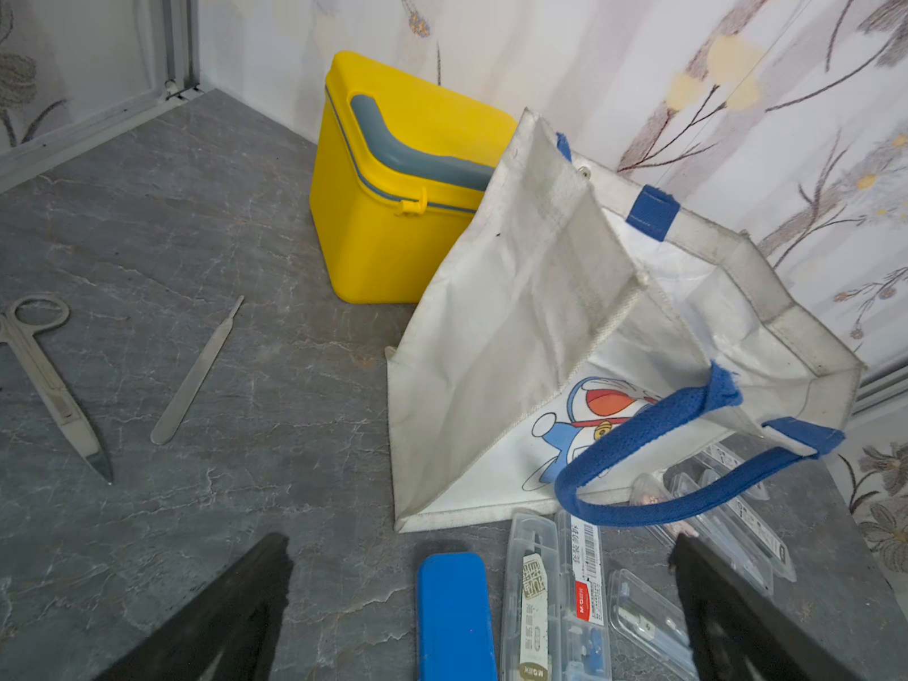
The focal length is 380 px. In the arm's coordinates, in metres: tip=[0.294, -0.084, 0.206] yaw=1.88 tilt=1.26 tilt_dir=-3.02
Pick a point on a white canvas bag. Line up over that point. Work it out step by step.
White canvas bag: pixel (516, 330)
Where the gripper would land: (311, 642)
Offset right in the image ≈ 0.041 m
Offset up in the image ≈ 0.117 m
Image right, in the arm's axes = (cos(yaw), sin(yaw)) = (cos(1.88), sin(1.88)) = (-0.304, 0.953)
Image up, in the arm's axes = (-sin(yaw), cos(yaw)) = (-0.953, -0.304)
Move = offset right × image right + offset up × image up = 0.041 × (-0.304, 0.953) + 0.117 × (-0.953, -0.304) = (-0.124, 0.004) m
Target = tip + move = (0.294, -0.084) + (-0.124, 0.004) = (0.170, -0.080) m
Distance to move = √((-0.124)² + 0.004²) = 0.124 m
Already lined up (within 0.02 m)? 0.124 ≥ 0.02, so no
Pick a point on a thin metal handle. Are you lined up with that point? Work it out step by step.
Thin metal handle: pixel (197, 370)
Where the gripper would land: (311, 642)
Offset right in the image ≈ -0.118 m
Offset up in the image ≈ 0.135 m
Image right, in the arm's axes = (cos(yaw), sin(yaw)) = (cos(1.88), sin(1.88)) = (-0.304, 0.953)
Image up, in the arm's axes = (-sin(yaw), cos(yaw)) = (-0.953, -0.304)
Move = offset right × image right + offset up × image up = -0.118 × (-0.304, 0.953) + 0.135 × (-0.953, -0.304) = (-0.093, -0.153) m
Target = tip + move = (0.294, -0.084) + (-0.093, -0.153) = (0.201, -0.237) m
Distance to move = √((-0.093)² + (-0.153)²) = 0.179 m
Lined up (within 0.02 m)? 0.179 ≥ 0.02, so no
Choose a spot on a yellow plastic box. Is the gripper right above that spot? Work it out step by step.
Yellow plastic box: pixel (399, 195)
Where the gripper would land: (311, 642)
Offset right in the image ≈ -0.035 m (as if seen from straight overhead; perspective puts the point's pixel right of the landing spot)
Offset up in the image ≈ 0.233 m
Image right, in the arm's axes = (cos(yaw), sin(yaw)) = (cos(1.88), sin(1.88)) = (-0.304, 0.953)
Image up, in the arm's axes = (-sin(yaw), cos(yaw)) = (-0.953, -0.304)
Move = offset right × image right + offset up × image up = -0.035 × (-0.304, 0.953) + 0.233 × (-0.953, -0.304) = (-0.211, -0.104) m
Target = tip + move = (0.294, -0.084) + (-0.211, -0.104) = (0.083, -0.188) m
Distance to move = √((-0.211)² + (-0.104)²) = 0.235 m
Lined up (within 0.02 m)? 0.235 ≥ 0.02, so no
